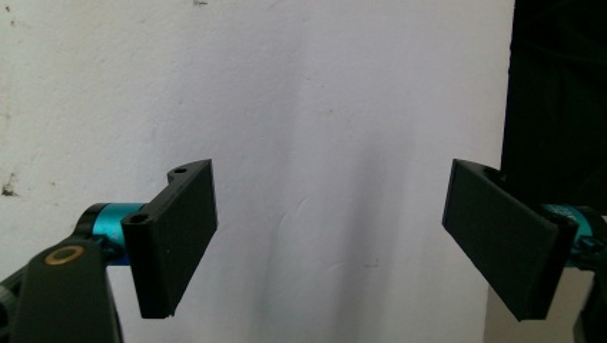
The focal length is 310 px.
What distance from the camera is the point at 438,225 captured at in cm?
15.9

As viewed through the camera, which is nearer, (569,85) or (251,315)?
(251,315)

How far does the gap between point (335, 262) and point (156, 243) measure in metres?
0.11

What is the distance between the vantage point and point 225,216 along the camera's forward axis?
0.16m

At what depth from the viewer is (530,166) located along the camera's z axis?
0.27 metres

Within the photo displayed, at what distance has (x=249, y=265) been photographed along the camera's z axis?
0.533 ft

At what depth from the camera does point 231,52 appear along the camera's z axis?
162 millimetres

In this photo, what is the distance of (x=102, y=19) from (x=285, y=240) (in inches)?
6.03

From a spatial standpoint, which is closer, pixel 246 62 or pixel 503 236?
pixel 503 236

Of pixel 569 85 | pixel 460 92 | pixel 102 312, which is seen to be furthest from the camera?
pixel 569 85

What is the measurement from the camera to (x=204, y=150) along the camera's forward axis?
6.41 inches

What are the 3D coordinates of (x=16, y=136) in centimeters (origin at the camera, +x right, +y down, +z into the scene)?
(-15.5, -1.9, 16.6)

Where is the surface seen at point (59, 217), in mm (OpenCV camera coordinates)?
(-131, 25, 166)

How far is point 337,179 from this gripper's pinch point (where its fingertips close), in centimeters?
4.8

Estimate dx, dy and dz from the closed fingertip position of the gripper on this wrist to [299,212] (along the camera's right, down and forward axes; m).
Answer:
(-0.012, 0.014, 0.048)

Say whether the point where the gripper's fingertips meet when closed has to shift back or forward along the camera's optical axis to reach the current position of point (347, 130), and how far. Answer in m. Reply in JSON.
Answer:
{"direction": "forward", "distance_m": 0.047}

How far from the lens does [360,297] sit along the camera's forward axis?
0.16m

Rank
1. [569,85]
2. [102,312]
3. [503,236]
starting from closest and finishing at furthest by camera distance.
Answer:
[102,312]
[503,236]
[569,85]

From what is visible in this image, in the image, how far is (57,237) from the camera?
0.543ft

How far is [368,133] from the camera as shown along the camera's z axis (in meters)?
0.16

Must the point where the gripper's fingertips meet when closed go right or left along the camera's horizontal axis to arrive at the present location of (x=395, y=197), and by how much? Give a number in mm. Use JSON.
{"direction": "right", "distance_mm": 38}

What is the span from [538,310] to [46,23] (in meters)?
0.24

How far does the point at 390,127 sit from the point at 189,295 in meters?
0.14

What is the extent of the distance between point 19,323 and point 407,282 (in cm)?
15.2

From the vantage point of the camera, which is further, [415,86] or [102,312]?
[415,86]

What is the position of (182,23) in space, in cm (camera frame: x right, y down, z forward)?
(-6.4, -7.8, 16.3)
